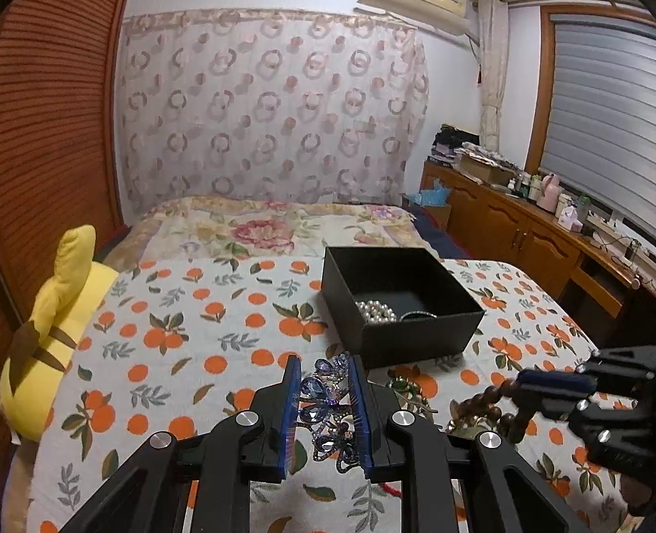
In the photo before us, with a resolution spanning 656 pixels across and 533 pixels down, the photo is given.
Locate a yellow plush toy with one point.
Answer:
(47, 339)

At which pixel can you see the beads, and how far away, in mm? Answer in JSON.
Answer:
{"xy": [479, 402], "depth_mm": 164}

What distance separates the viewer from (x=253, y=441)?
0.227 feet

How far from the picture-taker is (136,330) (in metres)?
0.24

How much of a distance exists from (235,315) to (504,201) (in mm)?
1713

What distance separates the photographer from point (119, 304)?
267 millimetres

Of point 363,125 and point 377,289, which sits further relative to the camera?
point 363,125

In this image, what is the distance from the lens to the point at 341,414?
10.4 centimetres

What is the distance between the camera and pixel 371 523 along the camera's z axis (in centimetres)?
12.3

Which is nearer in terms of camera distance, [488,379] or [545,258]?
[488,379]

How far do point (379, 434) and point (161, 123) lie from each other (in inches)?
87.38

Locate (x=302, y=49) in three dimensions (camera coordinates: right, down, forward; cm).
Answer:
(-17.5, -155.2, 159.6)

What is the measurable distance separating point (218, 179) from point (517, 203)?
199.3cm

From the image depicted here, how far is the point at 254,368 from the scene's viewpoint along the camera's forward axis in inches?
8.96

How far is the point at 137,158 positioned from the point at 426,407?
227.2cm

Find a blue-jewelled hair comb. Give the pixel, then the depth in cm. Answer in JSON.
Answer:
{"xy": [326, 397], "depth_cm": 11.2}

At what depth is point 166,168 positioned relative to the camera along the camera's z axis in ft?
5.82

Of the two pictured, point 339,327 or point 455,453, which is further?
point 339,327

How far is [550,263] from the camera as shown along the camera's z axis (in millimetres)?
1145

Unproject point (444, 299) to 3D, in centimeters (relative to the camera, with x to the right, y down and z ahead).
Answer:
(13.1, 3.5, 30.1)

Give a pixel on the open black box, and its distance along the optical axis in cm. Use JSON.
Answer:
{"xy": [419, 339], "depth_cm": 23.5}
